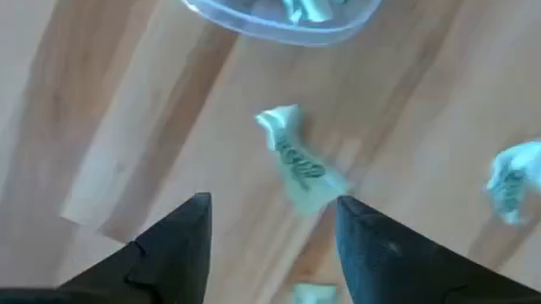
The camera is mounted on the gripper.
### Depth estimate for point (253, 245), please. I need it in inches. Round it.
9in

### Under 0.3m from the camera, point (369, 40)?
Yes

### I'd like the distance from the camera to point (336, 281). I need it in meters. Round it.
0.23m

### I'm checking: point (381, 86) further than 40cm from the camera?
No

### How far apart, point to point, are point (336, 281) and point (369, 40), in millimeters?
140mm

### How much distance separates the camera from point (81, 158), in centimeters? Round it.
20cm

